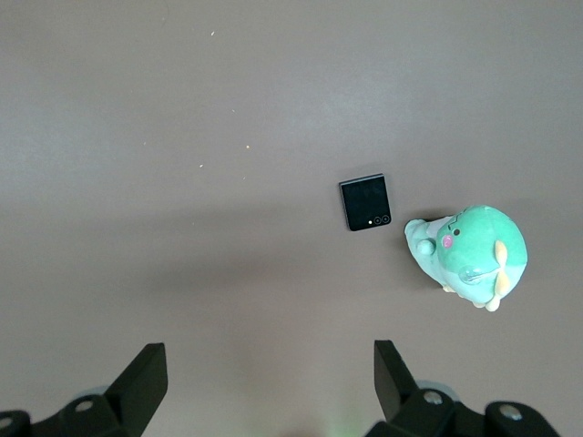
Prompt: Please compare the black folded phone and the green plush dinosaur and say which is nearer to the camera. Use a full sentence.
Response: Weighing the black folded phone against the green plush dinosaur for camera distance, the nearer is the green plush dinosaur.

Prompt: Set the gripper width for the black folded phone: how wide is it? Tell me briefly.
Response: The black folded phone is approximately 7.2 centimetres in width.

